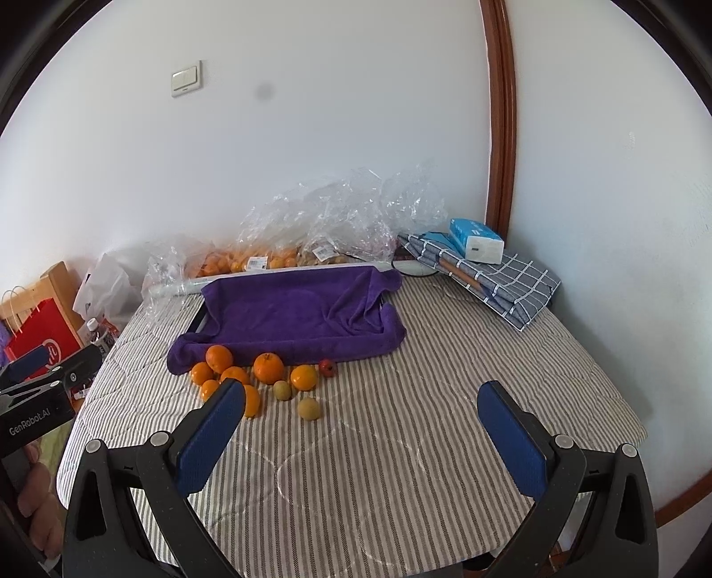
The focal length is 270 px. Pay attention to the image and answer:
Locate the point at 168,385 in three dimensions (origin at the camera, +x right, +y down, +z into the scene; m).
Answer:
(-0.297, 0.128, 0.332)

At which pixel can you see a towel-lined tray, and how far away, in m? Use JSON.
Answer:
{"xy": [294, 311], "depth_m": 0.469}

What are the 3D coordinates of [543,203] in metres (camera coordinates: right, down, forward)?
(0.438, -0.238, 0.521)

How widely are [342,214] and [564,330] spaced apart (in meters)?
0.53

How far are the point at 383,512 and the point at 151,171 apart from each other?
33.24 inches

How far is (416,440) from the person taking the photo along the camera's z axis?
0.27 metres

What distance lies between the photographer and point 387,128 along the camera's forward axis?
56.2 centimetres

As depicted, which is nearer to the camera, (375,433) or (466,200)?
(375,433)

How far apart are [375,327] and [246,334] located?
0.21m

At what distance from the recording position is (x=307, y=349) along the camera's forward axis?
36.4 centimetres

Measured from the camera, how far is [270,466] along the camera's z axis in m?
0.25

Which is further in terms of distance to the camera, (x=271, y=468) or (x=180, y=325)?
(x=180, y=325)

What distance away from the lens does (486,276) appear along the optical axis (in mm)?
442

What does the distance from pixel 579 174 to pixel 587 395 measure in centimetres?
43.0

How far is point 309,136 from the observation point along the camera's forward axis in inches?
21.57

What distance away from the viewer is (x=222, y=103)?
18.06 inches

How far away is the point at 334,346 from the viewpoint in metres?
0.37
